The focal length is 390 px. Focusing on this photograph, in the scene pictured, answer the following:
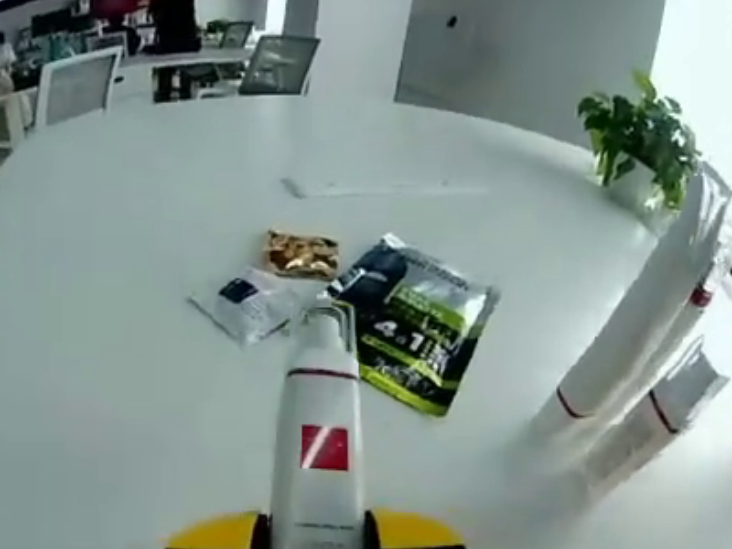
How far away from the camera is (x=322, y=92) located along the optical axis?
2.590 metres

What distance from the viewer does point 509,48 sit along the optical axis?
2440mm

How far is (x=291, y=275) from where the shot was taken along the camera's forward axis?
0.958ft

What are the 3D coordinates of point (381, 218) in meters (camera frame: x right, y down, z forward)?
(0.017, -0.058, 0.402)

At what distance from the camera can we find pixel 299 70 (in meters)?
1.805

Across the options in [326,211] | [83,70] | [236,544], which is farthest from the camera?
[83,70]

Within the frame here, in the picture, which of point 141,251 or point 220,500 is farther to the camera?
point 141,251

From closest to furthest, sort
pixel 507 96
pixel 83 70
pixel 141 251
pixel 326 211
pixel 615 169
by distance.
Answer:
pixel 141 251
pixel 326 211
pixel 615 169
pixel 83 70
pixel 507 96

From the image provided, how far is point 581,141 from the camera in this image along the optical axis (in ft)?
7.267

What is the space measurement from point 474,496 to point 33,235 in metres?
0.442

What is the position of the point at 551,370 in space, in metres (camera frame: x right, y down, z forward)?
(0.146, 0.068, 0.269)

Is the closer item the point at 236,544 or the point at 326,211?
the point at 236,544

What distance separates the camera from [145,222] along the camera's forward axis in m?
0.324

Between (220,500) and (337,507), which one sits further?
(220,500)

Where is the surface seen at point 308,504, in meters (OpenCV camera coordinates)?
(-0.014, 0.063, 0.092)

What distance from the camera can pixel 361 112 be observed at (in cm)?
83.0

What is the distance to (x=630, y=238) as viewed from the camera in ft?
2.024

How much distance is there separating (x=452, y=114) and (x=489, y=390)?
106.7 centimetres

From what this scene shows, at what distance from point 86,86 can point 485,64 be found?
2.692 m

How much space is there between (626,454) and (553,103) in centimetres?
279.5

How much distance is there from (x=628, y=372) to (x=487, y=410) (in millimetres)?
94

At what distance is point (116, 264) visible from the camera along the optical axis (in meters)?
0.268

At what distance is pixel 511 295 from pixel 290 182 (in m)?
0.271
